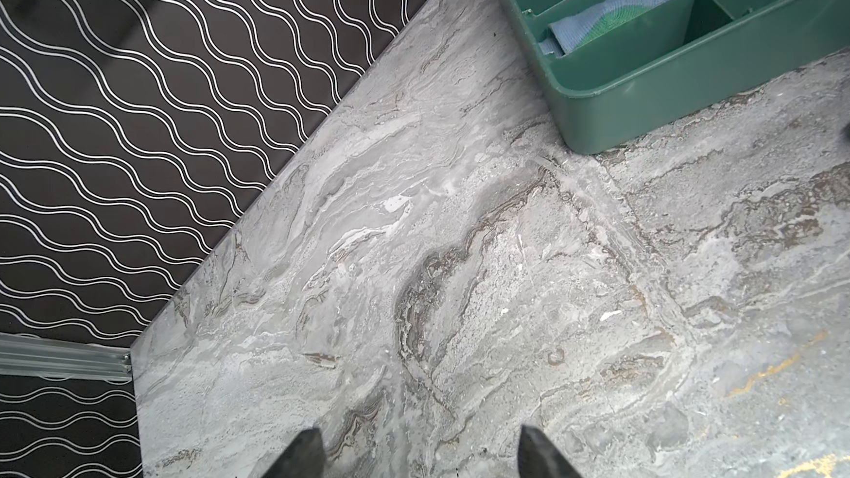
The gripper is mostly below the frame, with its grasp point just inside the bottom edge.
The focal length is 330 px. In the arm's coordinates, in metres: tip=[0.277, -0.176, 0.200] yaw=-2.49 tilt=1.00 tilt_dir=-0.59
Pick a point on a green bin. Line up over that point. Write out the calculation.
Green bin: pixel (716, 41)
Spot straight below the gripper: (531, 440)
Error right in the picture ~ 0.170 m
Error up in the picture ~ 0.228 m
Picture right, in the arm's axes = (cos(yaw), sin(yaw)) = (cos(-2.49), sin(-2.49)) = (-0.795, -0.606)
Picture up, in the arm's axes = (-sin(yaw), cos(yaw)) = (0.606, -0.795)
Move = error right * picture right + error up * picture up = 0.170 * (-0.795, -0.606) + 0.228 * (0.606, -0.795) = (0.003, -0.284) m
New position = tip + move = (0.277, -0.176) + (0.003, -0.284) = (0.280, -0.460) m
Length of the move = sqrt(0.003**2 + (-0.284)**2) = 0.284 m
Lined up before moving (within 0.02 m)? 0.284 >= 0.02, so no
